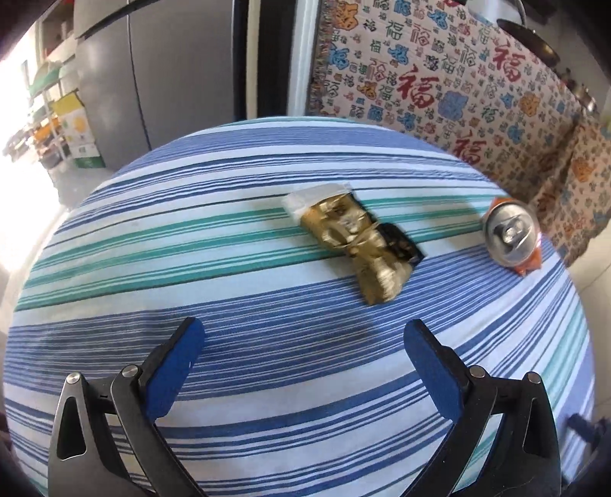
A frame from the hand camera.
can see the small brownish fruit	N
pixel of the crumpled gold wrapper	(352,245)
